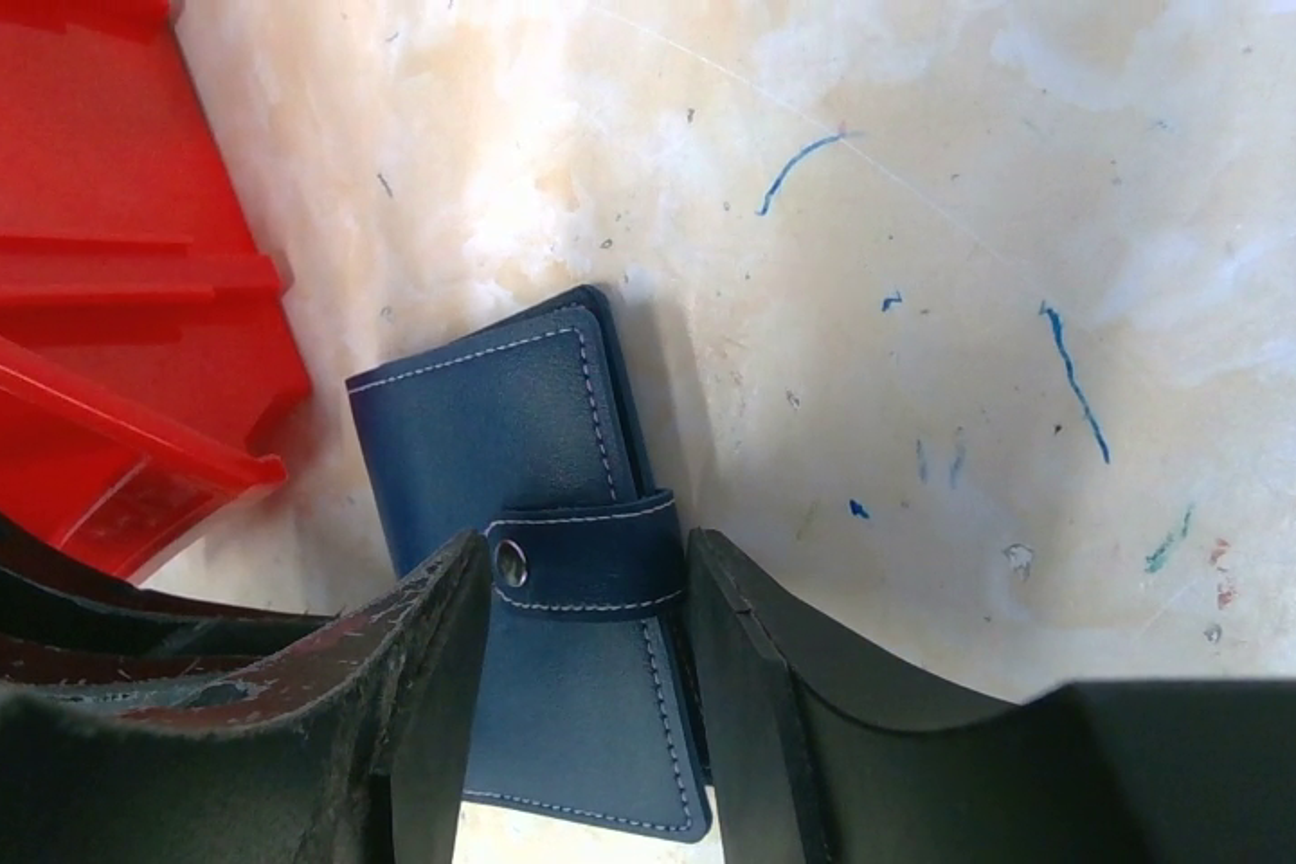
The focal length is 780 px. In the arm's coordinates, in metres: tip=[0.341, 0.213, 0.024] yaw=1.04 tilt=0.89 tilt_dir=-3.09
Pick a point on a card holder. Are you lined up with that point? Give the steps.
Card holder: at (494, 418)
Going straight down, the gripper lands at: (593, 544)
Offset right in the picture ~ -0.027 m
Offset up in the picture ~ 0.022 m
Picture right, in the arm's axes = (cos(yaw), sin(yaw)) = (cos(1.04), sin(1.04)) = (0.506, 0.862)
Picture up, in the arm's axes = (-sin(yaw), cos(yaw)) = (-0.862, 0.506)
Move = offset right * picture right + offset up * picture up = -0.027 * (0.506, 0.862) + 0.022 * (-0.862, 0.506) = (-0.033, -0.012) m
Goal = tip + move = (0.341, 0.213) + (-0.033, -0.012) = (0.308, 0.201) m
Length of the move = sqrt((-0.033)**2 + (-0.012)**2) = 0.035 m
Lined up (within 0.02 m)? 0.035 >= 0.02, so no
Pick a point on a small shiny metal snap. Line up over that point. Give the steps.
Small shiny metal snap: at (510, 557)
Going straight down, the gripper lands at: (593, 544)
Offset right in the picture ~ -0.020 m
Offset up in the picture ~ -0.006 m
Picture right, in the arm's axes = (cos(yaw), sin(yaw)) = (cos(1.04), sin(1.04)) = (0.506, 0.862)
Picture up, in the arm's axes = (-sin(yaw), cos(yaw)) = (-0.862, 0.506)
Move = offset right * picture right + offset up * picture up = -0.020 * (0.506, 0.862) + (-0.006) * (-0.862, 0.506) = (-0.005, -0.020) m
Goal = tip + move = (0.341, 0.213) + (-0.005, -0.020) = (0.336, 0.193) m
Length of the move = sqrt((-0.005)**2 + (-0.020)**2) = 0.021 m
Lined up before the move (within 0.02 m)? 0.021 >= 0.02, so no
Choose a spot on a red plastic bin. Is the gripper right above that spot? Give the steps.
Red plastic bin: at (81, 377)
Going straight down, the gripper lands at: (593, 544)
Offset right in the picture ~ -0.101 m
Offset up in the picture ~ 0.030 m
Picture right, in the arm's axes = (cos(yaw), sin(yaw)) = (cos(1.04), sin(1.04)) = (0.506, 0.862)
Picture up, in the arm's axes = (-sin(yaw), cos(yaw)) = (-0.862, 0.506)
Move = offset right * picture right + offset up * picture up = -0.101 * (0.506, 0.862) + 0.030 * (-0.862, 0.506) = (-0.077, -0.072) m
Goal = tip + move = (0.341, 0.213) + (-0.077, -0.072) = (0.264, 0.141) m
Length of the move = sqrt((-0.077)**2 + (-0.072)**2) = 0.105 m
Lined up (within 0.02 m)? 0.105 >= 0.02, so no
